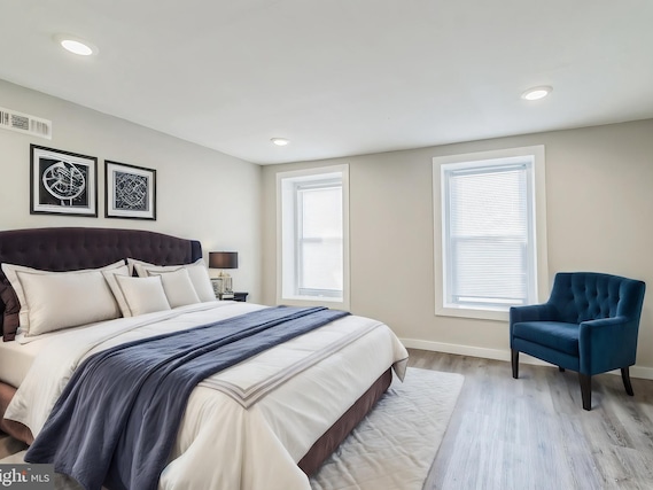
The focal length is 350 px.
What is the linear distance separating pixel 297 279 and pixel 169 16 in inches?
148

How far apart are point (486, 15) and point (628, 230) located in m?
2.64

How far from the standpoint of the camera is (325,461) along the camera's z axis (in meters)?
1.98

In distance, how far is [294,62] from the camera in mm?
2273

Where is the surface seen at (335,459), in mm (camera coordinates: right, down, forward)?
(55, 1217, 1998)

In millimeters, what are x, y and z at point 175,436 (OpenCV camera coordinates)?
(-614, 780, 1464)

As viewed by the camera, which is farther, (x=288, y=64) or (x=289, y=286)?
(x=289, y=286)

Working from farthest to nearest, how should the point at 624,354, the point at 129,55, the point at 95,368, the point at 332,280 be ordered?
the point at 332,280 > the point at 624,354 > the point at 129,55 > the point at 95,368

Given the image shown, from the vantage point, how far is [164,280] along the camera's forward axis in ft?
10.4

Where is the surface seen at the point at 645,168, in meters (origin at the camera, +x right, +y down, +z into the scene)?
(2.91, -0.70, 3.09)

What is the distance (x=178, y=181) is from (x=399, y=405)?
314 cm

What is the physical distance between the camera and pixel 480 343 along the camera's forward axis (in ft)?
12.4

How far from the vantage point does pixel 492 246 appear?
3.85 meters

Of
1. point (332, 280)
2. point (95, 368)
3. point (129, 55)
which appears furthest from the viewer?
point (332, 280)

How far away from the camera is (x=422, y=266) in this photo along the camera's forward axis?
4074mm

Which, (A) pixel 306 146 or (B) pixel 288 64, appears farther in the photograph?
(A) pixel 306 146

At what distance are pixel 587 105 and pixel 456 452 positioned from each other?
2855 millimetres

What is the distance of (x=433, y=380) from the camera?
10.2 feet

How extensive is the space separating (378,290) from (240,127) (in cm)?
243

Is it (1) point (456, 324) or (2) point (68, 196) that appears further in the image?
(1) point (456, 324)

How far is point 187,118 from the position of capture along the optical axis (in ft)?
10.8

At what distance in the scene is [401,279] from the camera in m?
4.21

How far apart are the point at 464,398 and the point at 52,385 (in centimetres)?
272
